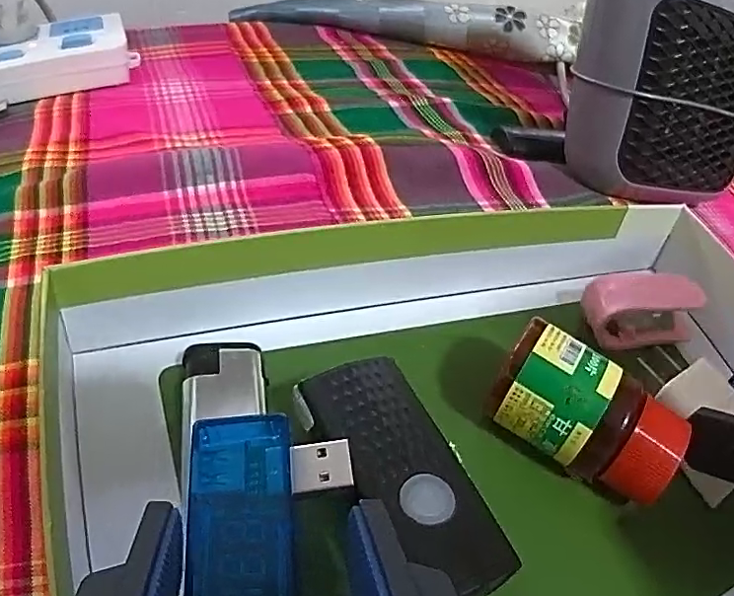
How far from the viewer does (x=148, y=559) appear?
0.087 metres

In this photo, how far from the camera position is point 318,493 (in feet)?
0.417

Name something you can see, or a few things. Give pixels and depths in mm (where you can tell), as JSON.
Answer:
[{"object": "translucent blue USB tester stick", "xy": [243, 541], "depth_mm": 108}, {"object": "black remote", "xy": [410, 472], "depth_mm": 132}, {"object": "shallow green-rimmed white cardboard box", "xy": [65, 383]}, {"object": "plaid-covered desk", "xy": [164, 156], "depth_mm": 246}, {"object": "silver lighter", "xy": [228, 378], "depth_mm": 156}]

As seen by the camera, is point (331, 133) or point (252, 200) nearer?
point (252, 200)

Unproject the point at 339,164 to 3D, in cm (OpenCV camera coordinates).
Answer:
(-1.1, -5.8, 25.8)

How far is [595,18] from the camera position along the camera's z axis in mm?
244

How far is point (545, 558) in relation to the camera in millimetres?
144

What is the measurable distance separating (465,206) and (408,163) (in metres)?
0.032

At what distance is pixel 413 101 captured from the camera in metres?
0.338

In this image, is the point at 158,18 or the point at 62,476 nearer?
the point at 62,476

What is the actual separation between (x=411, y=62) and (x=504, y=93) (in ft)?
0.213

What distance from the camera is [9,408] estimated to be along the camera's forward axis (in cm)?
14.9

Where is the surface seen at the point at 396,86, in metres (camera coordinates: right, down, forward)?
(0.021, -0.129, 0.357)

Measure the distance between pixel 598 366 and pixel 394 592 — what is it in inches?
3.73

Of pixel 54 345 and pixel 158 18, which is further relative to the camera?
pixel 158 18

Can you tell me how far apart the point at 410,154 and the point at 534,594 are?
0.197m

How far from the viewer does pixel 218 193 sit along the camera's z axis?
0.237m

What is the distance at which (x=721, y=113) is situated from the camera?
0.852 ft
